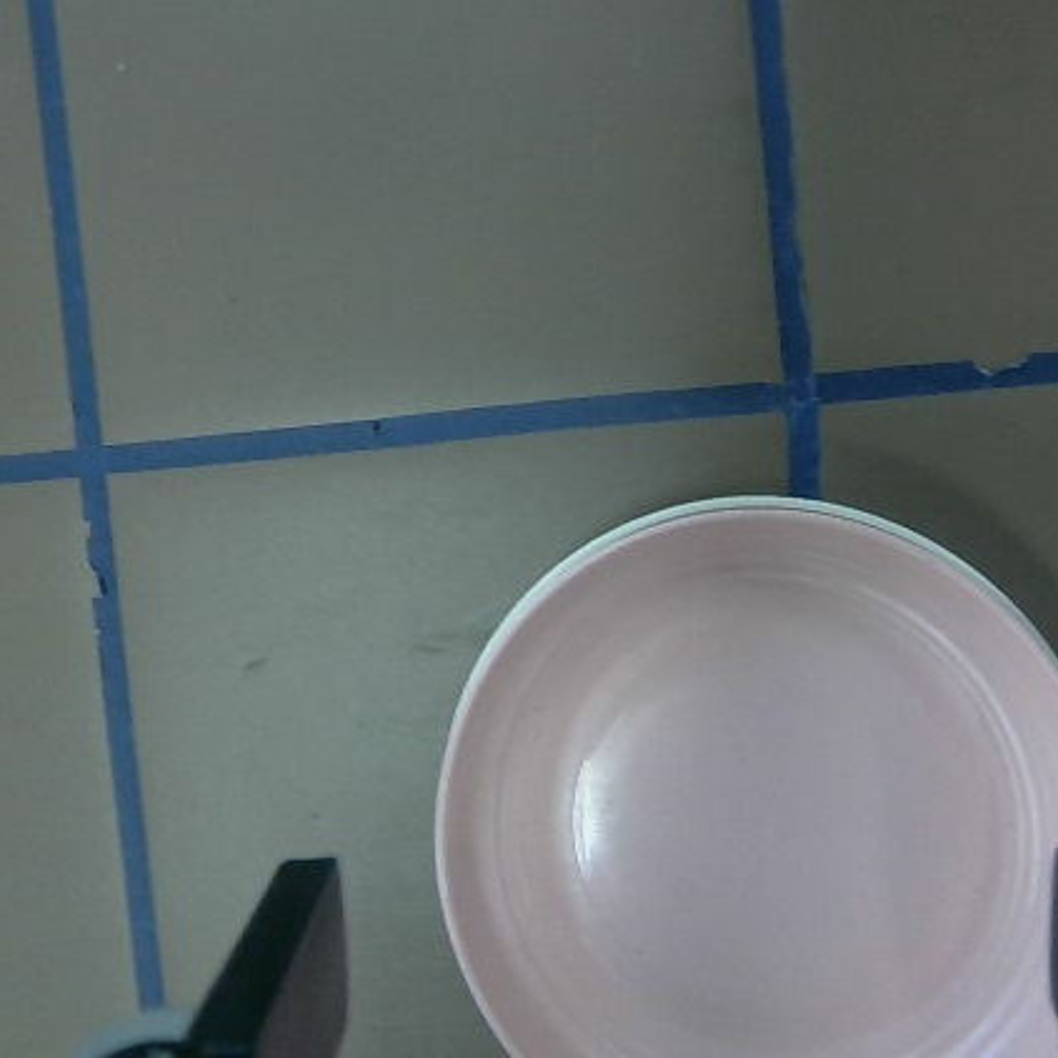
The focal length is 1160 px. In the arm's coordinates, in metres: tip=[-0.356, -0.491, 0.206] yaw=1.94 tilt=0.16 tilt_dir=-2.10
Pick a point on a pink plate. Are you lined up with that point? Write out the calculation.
Pink plate: at (774, 769)
Going straight down, the gripper lands at: (711, 646)
Error right in the image ≈ 0.020 m
Error up in the image ≈ -0.041 m
Image right, in the arm's axes = (cos(yaw), sin(yaw)) = (cos(1.94), sin(1.94)) = (-0.361, 0.933)
Image up, in the arm's axes = (-sin(yaw), cos(yaw)) = (-0.933, -0.361)
Move = error right × image right + error up × image up = 0.020 × (-0.361, 0.933) + (-0.041) × (-0.933, -0.361) = (0.031, 0.033) m
Target = tip + move = (-0.356, -0.491) + (0.031, 0.033) = (-0.325, -0.458) m
Length of the move = √(0.031² + 0.033²) = 0.045 m
Lined up (within 0.02 m)? 0.045 ≥ 0.02, so no
